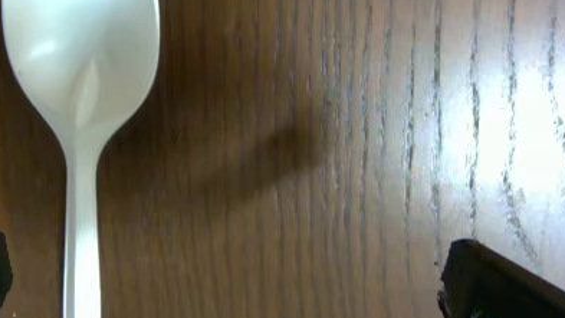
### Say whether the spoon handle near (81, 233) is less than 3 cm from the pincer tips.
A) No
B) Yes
A

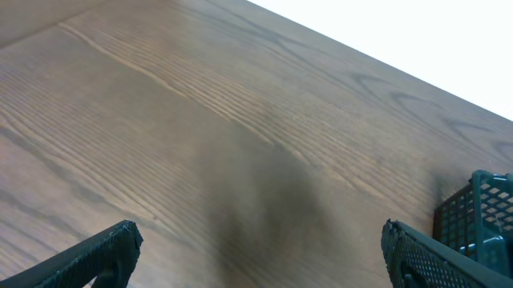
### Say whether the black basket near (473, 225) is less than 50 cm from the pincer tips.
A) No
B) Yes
B

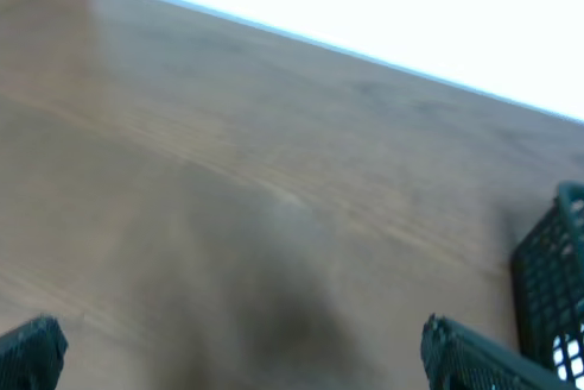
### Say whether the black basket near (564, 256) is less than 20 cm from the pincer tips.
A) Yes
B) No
B

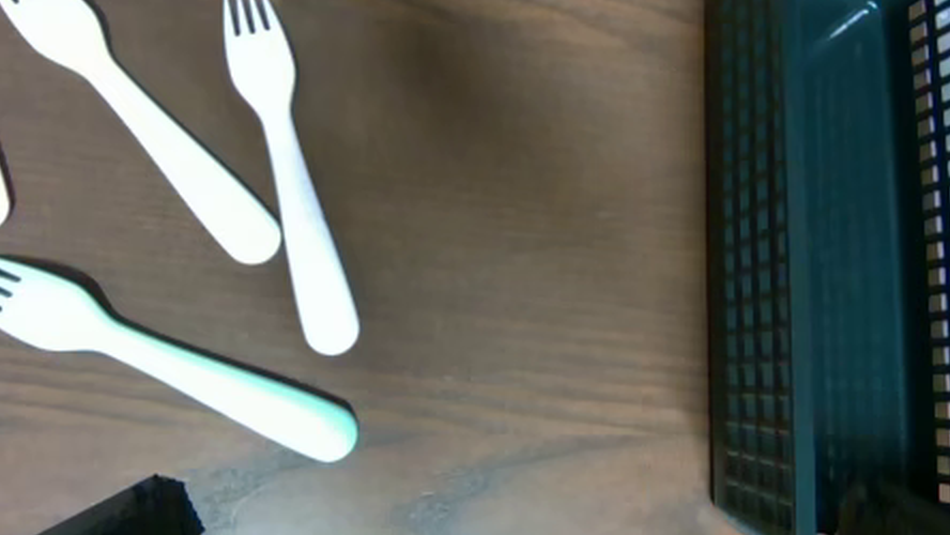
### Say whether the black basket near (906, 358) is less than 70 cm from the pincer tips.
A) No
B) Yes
B

